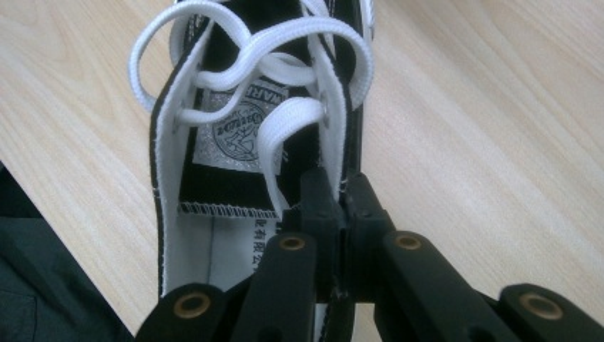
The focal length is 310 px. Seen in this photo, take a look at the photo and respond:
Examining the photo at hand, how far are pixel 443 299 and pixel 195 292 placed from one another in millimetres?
45

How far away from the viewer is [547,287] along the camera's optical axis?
15.4cm

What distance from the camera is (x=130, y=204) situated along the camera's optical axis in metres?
0.17

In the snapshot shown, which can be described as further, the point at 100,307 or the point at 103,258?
the point at 100,307

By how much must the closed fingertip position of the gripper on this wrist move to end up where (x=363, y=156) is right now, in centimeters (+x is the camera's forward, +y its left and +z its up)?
(5.2, -2.4, 1.4)

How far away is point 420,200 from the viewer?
16.0cm

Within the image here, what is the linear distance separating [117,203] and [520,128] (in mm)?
220

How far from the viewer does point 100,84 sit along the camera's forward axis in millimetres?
177

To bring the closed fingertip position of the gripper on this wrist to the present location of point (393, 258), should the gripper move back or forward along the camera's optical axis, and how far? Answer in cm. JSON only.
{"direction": "back", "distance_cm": 4.6}

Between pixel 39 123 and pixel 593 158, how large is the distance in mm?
302

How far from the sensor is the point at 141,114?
17.4 centimetres

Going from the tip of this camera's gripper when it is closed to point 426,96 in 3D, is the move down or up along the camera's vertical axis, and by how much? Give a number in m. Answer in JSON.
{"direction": "up", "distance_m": 0.046}

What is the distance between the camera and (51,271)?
23.4cm

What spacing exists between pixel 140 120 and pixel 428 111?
0.16m

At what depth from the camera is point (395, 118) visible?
0.540ft

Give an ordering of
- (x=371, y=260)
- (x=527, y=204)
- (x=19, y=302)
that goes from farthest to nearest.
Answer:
(x=19, y=302)
(x=527, y=204)
(x=371, y=260)

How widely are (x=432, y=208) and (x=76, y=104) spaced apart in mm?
206

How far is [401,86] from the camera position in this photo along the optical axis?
0.17 metres

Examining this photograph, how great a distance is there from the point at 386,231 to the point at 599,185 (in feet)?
0.49

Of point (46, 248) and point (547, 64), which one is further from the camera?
point (46, 248)

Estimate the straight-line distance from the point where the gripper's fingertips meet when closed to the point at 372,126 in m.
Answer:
0.07

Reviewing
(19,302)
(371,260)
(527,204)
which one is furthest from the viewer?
(19,302)

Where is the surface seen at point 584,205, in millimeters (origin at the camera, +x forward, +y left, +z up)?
(156, -144, -18)

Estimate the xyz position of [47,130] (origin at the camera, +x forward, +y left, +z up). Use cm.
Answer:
(17.7, 14.6, 2.3)

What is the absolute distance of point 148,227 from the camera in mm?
168

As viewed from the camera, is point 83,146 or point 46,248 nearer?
point 83,146

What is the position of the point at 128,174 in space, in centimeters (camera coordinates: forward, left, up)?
(17.1, 9.6, -0.2)
